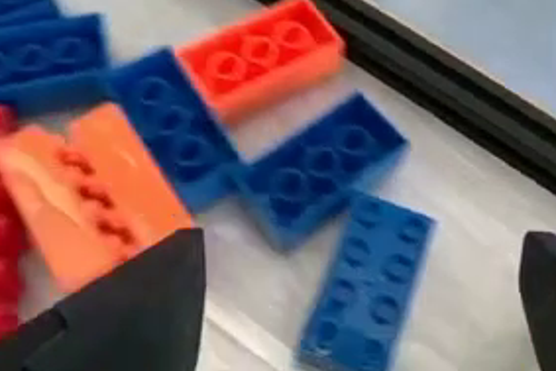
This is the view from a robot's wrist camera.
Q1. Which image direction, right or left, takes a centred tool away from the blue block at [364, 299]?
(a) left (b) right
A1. (a) left

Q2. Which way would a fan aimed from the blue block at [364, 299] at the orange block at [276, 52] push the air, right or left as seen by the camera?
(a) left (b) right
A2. (a) left

